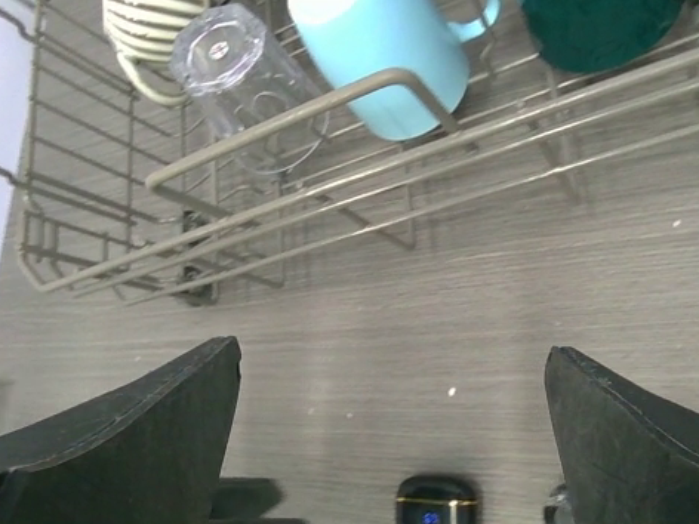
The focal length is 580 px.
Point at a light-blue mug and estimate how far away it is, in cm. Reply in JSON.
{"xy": [366, 21], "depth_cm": 30.6}
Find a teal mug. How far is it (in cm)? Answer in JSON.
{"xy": [600, 0], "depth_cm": 29.2}
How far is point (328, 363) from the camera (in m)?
0.43
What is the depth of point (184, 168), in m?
0.24
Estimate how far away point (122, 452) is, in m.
0.09
